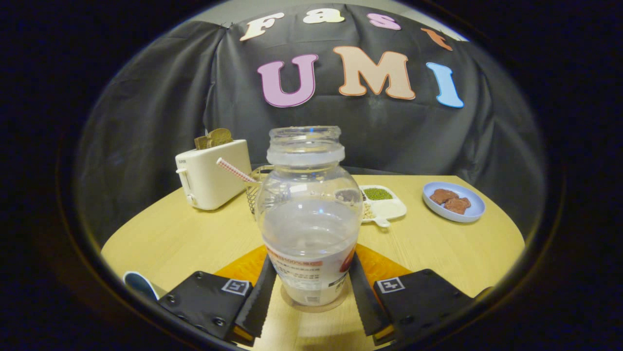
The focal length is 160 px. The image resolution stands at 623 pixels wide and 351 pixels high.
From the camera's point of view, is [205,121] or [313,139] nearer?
[313,139]

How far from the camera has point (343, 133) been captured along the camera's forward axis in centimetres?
62.1

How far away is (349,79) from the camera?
0.521 meters

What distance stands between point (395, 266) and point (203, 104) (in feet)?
3.512

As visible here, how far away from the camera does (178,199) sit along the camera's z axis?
0.381 meters

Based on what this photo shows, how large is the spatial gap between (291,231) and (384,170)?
63.4 cm

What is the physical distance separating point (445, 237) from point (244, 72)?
110.1cm

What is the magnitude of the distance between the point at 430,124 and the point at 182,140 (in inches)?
46.16

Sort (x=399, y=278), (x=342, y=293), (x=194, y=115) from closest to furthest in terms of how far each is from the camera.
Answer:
1. (x=399, y=278)
2. (x=342, y=293)
3. (x=194, y=115)

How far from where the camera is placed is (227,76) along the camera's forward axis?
2.096ft

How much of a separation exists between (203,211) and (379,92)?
76.3 centimetres

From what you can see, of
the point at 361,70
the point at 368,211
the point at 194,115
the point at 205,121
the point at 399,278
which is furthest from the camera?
the point at 205,121

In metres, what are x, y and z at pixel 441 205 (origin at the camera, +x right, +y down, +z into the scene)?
(0.296, 0.064, 0.285)

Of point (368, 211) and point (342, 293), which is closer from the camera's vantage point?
point (342, 293)

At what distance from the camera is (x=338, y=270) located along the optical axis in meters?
0.089

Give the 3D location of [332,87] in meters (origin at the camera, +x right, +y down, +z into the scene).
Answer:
(0.072, -0.450, 0.556)

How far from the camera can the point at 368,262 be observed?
0.100 meters

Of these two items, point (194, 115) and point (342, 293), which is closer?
point (342, 293)

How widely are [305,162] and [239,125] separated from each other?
2.804 ft

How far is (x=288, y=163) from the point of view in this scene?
0.250 ft

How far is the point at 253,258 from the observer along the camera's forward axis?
0.105 meters

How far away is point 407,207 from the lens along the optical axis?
29.2 centimetres

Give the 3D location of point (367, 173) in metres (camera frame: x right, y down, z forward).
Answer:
(0.219, -0.040, 0.651)
